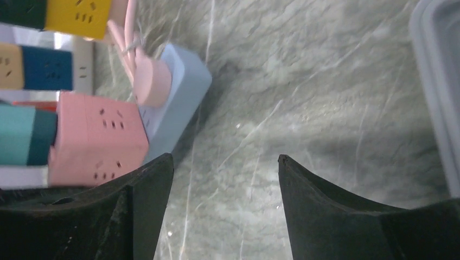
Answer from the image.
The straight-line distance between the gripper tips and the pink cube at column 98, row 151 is 4 inches.
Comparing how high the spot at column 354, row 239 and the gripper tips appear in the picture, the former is lower.
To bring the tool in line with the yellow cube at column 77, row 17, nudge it left.
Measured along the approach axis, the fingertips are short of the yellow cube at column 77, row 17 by 7 inches.
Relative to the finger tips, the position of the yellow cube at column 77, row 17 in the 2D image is higher.
